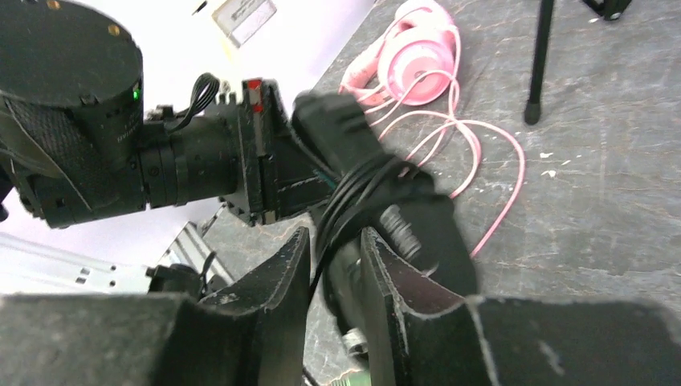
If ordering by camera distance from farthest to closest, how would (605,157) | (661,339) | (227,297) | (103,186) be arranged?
(605,157) → (103,186) → (227,297) → (661,339)

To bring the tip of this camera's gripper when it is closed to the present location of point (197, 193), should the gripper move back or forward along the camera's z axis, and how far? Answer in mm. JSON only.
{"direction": "forward", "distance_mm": 73}

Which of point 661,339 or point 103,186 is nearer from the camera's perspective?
point 661,339

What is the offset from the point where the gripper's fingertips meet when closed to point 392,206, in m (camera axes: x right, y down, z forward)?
(0.026, -0.011, 0.006)

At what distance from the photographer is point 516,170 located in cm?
38.6

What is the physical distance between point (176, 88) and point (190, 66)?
50mm

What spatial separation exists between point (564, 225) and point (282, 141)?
0.28 metres

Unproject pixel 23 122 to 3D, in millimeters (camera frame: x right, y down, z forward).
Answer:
(-117, -27, 128)

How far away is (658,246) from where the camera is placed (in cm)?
28.3

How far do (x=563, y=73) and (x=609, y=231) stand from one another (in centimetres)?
21.0

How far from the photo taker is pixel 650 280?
0.27m

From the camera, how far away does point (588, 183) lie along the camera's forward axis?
33.7cm

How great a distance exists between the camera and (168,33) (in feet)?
2.02

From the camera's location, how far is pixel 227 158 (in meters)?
0.22

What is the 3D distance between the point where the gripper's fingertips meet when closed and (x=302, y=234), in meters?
0.02

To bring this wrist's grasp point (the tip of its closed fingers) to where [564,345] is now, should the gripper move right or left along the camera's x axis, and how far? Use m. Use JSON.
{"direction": "right", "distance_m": 0.022}

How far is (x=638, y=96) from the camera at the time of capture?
0.35 meters

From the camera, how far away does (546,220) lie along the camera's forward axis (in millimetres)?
341

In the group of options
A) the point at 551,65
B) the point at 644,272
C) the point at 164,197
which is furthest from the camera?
the point at 551,65

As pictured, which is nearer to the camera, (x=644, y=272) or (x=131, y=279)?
(x=644, y=272)

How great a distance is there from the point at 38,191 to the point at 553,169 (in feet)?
1.39

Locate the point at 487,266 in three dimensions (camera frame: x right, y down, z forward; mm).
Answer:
(151, 74, 352)

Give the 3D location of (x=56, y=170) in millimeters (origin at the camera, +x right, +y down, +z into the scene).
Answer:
(-129, -11, 157)

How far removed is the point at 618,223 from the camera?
30.5 cm

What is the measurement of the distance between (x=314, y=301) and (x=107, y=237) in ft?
1.54

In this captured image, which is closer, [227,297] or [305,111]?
[227,297]

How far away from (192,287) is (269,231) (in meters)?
0.17
